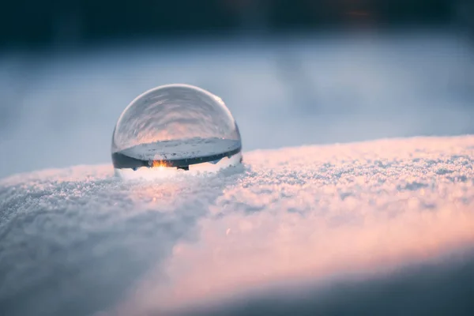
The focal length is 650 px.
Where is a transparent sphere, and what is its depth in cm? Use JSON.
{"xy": [174, 130], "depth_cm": 40.1}
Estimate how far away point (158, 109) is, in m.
0.403
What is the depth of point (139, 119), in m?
0.401
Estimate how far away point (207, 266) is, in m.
0.283
